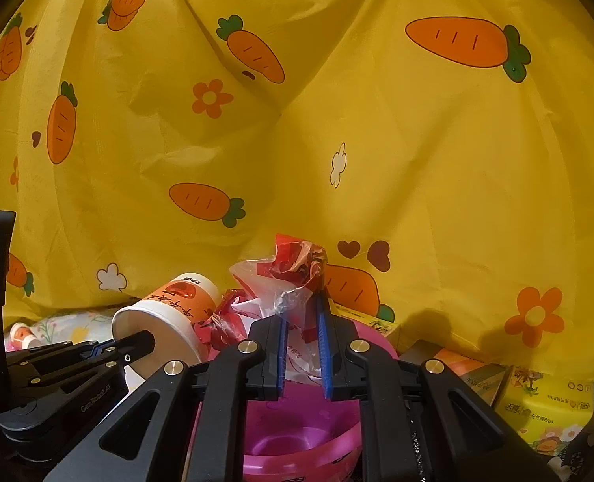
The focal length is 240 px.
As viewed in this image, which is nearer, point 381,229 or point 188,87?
point 381,229

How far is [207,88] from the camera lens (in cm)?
38.6

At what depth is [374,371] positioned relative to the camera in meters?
0.07

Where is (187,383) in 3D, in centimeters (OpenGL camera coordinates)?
(-3.5, -4.6, -6.3)

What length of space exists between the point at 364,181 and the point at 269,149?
0.26 meters

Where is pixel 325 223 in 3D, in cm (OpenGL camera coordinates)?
(4.8, 3.0, -40.3)

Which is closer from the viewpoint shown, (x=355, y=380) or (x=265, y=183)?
(x=355, y=380)

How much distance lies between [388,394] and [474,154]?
26.6cm

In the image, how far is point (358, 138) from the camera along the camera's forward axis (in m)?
0.33

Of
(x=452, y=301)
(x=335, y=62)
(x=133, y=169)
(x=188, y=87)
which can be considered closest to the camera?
(x=452, y=301)

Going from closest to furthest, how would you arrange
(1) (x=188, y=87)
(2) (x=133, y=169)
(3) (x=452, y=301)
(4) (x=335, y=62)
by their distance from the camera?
1. (3) (x=452, y=301)
2. (4) (x=335, y=62)
3. (1) (x=188, y=87)
4. (2) (x=133, y=169)

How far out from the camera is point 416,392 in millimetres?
61

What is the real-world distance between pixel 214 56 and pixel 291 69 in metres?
0.16

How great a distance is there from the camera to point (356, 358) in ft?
0.24

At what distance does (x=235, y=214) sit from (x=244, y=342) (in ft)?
1.52

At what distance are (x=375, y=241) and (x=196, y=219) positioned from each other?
36.8 cm

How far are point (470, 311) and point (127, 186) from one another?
24.60 inches

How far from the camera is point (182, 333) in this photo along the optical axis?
0.400ft

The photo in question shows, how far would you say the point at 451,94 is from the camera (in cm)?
19.9

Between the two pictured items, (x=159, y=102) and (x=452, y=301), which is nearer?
(x=452, y=301)

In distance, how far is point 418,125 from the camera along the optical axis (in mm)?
247

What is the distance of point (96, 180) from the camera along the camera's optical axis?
33.7cm

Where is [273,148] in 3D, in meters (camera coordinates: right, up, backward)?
(-0.050, 0.198, -0.496)
